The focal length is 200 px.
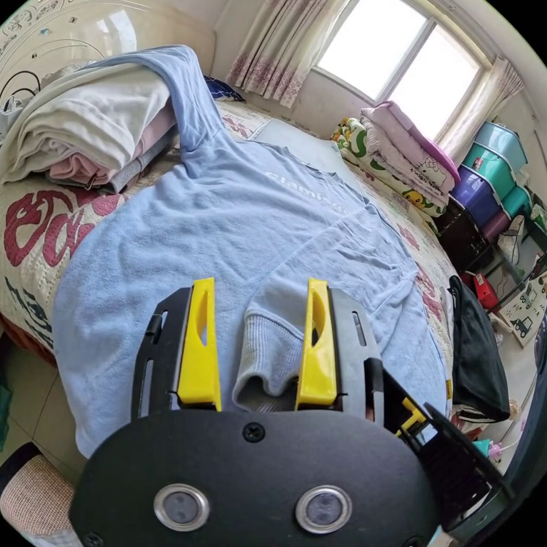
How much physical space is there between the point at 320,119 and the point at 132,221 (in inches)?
77.34

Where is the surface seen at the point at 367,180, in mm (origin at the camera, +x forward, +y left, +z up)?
(1087, -583, 567)

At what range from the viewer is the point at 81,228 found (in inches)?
6.18

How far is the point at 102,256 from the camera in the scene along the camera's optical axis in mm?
152

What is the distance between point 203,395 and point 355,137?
1.500 meters

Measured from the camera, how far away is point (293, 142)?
809mm

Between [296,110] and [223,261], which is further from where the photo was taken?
[296,110]

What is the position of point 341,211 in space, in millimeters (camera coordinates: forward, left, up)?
(455, -165, 147)

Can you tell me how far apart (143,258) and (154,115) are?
0.200 m

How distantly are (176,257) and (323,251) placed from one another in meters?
0.215

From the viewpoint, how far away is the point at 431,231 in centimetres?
123.5

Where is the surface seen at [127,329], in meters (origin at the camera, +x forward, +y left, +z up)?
(0.131, 0.117, -0.045)

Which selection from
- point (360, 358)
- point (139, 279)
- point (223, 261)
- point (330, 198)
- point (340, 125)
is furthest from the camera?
point (340, 125)

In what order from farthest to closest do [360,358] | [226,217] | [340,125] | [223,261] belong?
[340,125] > [226,217] > [223,261] > [360,358]

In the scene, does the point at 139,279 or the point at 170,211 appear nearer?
the point at 139,279

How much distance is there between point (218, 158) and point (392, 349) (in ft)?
1.520

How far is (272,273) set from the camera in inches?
9.28

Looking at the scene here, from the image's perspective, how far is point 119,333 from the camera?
0.126 metres

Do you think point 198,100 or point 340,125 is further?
point 340,125

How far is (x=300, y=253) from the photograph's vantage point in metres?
0.283

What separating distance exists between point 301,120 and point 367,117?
687 mm

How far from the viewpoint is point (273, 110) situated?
1.479m

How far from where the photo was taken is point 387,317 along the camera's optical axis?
0.939ft
